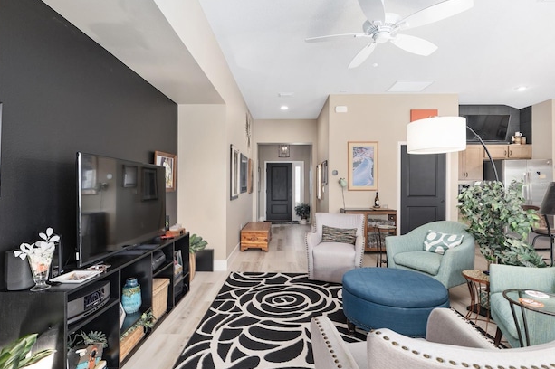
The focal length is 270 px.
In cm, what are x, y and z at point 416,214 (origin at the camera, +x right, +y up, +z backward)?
(256, -56, -500)

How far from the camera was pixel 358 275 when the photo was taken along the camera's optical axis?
2.37 metres

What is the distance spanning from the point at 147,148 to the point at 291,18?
205cm

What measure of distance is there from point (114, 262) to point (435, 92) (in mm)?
5488

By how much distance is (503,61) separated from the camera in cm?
372

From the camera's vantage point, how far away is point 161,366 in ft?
6.13

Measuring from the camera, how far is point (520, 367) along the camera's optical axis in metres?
0.61

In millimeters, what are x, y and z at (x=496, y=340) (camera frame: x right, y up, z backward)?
(1640, -1169, -2031)

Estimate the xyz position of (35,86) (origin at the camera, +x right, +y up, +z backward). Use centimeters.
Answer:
(-145, 59, -165)

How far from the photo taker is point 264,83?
454 cm

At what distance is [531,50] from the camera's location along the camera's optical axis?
11.2ft

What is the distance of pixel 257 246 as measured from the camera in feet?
16.1

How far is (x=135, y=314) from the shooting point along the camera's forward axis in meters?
2.17

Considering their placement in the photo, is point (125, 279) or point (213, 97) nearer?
point (125, 279)

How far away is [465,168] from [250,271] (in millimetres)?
4890

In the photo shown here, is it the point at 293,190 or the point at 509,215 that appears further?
the point at 293,190

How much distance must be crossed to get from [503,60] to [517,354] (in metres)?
4.45

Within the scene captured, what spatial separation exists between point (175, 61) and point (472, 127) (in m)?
6.04

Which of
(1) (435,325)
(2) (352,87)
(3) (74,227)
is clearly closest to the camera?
(1) (435,325)

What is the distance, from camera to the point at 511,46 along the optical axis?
331 centimetres

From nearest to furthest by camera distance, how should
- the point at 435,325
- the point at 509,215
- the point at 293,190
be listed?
1. the point at 435,325
2. the point at 509,215
3. the point at 293,190

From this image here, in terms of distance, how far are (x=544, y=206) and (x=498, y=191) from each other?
333mm

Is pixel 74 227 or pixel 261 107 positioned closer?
pixel 74 227
